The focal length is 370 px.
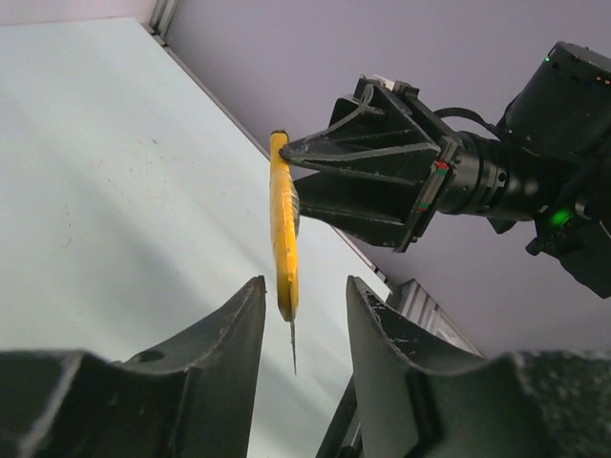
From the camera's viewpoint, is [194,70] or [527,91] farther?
[194,70]

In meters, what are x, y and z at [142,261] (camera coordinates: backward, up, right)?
(-0.459, -0.037, -0.205)

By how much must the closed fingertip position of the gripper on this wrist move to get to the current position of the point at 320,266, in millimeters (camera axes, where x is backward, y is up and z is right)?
(-496, -42, 22)

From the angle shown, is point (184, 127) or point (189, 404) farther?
point (184, 127)

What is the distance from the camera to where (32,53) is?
510 millimetres

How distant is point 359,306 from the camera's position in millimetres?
110

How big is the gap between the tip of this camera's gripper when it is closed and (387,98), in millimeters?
155

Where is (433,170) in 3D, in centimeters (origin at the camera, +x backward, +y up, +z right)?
(-21.2, 3.5, 7.1)

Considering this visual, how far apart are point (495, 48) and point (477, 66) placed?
0.031 m

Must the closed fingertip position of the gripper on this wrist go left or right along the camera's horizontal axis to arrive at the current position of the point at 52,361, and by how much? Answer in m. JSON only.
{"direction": "left", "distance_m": 0.022}

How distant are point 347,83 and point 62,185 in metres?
0.454

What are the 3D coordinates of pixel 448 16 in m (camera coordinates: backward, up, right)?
(-0.527, 0.307, 0.199)

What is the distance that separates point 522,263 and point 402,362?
0.701 meters

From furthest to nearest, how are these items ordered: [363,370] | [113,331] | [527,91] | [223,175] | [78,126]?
[223,175]
[78,126]
[113,331]
[527,91]
[363,370]

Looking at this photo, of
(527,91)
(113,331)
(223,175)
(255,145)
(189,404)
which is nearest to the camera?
(189,404)

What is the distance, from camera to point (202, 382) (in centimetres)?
6.1

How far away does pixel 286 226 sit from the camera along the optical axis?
0.148m

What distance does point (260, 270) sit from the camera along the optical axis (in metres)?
0.562

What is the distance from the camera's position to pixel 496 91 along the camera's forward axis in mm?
548

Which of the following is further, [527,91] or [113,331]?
[113,331]

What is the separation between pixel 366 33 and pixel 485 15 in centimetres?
17.1

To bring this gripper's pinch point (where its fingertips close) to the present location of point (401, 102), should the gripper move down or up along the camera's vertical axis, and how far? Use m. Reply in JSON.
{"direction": "up", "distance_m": 0.106}

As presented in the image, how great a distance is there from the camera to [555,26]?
48.6 centimetres

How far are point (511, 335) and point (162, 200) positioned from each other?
27.69 inches

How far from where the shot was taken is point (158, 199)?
0.517m

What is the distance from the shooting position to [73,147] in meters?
0.478

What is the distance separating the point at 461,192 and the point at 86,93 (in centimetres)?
53.5
